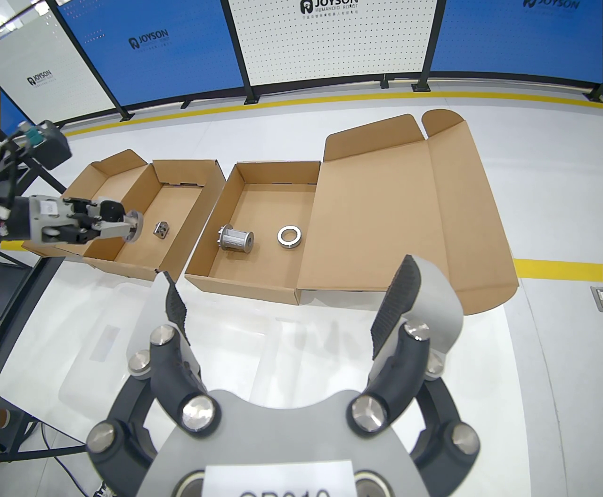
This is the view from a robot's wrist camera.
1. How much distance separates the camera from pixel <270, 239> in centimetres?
Its depth is about 47.7 centimeters.
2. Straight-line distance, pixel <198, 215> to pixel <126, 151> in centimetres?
It comes to 30.6 centimeters.
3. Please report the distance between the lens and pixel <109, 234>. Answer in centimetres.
Its depth is about 33.3 centimeters.
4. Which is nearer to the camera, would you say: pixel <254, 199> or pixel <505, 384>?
The nearer one is pixel <505, 384>.
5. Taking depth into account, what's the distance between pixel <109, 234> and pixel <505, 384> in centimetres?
60.6 centimeters
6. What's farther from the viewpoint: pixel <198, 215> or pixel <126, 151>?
Farther: pixel <126, 151>
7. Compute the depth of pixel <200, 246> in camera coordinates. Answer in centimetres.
Depth: 44.1 centimeters.
